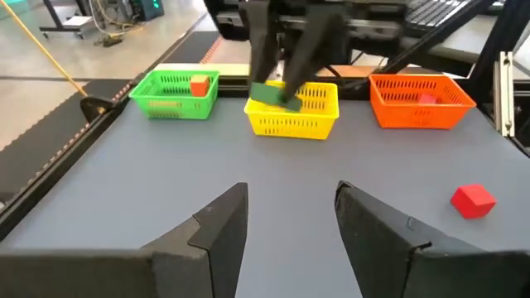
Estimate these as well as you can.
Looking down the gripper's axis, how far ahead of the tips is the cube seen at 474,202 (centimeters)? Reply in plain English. To be level with the cube seen at 474,202, the gripper must still advance 18.2 cm.
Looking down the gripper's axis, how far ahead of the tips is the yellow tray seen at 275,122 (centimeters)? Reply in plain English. To be level with the yellow tray seen at 275,122, the gripper must still advance 33.9 cm.
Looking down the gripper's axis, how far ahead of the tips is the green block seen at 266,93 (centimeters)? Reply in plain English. To be level with the green block seen at 266,93, the gripper must still advance 12.9 cm.
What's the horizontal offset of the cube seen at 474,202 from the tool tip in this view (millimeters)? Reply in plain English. The off-center distance of the cube seen at 474,202 from the gripper centerline is 237 mm to the right.
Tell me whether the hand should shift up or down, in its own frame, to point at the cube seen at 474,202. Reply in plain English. In gripper coordinates, the vertical direction toward the cube seen at 474,202 is down.
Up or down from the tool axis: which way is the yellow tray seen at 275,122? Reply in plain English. For pointing at the yellow tray seen at 275,122, the required vertical shift in gripper coordinates is down.
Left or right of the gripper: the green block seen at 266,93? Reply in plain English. The side of the gripper that the green block seen at 266,93 is on is the left.
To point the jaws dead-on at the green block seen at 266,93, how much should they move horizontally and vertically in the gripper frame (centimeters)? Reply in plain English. The alignment correction needed for the green block seen at 266,93 in the end effector's frame is 1.1 cm to the left and 2.4 cm up.
